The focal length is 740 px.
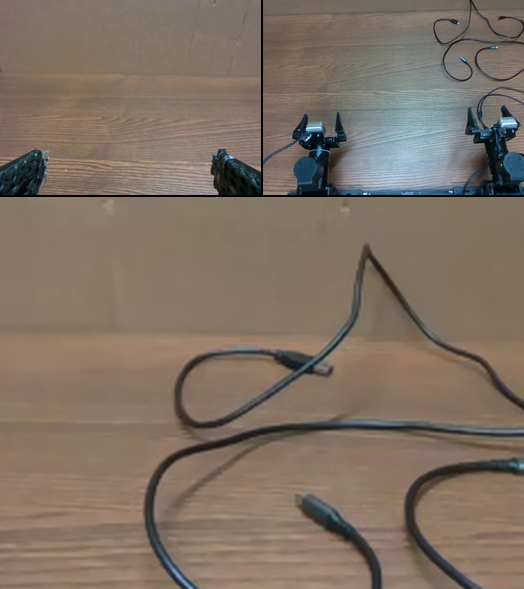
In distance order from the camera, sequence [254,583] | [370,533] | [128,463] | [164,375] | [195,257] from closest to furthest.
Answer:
1. [254,583]
2. [370,533]
3. [128,463]
4. [164,375]
5. [195,257]

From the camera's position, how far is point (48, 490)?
0.436 metres

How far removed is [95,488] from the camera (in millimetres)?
438

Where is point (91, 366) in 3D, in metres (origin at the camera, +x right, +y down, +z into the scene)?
(-0.132, -0.022, 0.582)

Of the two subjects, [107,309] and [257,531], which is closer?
[257,531]

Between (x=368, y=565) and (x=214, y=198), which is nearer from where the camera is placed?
(x=368, y=565)

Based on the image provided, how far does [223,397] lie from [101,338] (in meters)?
0.155

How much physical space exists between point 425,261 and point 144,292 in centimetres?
23.6

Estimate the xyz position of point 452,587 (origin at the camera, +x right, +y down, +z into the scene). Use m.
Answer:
(0.093, 0.095, 0.359)

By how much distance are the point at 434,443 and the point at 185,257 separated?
26.4cm

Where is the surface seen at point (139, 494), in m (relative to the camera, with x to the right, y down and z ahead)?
(-0.070, 0.059, 0.431)

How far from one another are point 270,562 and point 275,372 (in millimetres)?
217

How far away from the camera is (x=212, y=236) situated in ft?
1.968

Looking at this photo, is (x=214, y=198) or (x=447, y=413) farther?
(x=214, y=198)

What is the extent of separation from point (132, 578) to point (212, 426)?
0.149m

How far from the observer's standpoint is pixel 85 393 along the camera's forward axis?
1.782 feet

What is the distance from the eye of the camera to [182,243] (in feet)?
1.983

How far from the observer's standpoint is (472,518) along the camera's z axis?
1.339 ft

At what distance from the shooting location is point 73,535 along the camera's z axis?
15.75 inches

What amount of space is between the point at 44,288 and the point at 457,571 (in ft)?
1.422

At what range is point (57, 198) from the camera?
59.8 cm

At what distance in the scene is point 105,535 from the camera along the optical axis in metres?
0.400

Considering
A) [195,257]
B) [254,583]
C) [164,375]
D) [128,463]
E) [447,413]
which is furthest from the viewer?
[195,257]
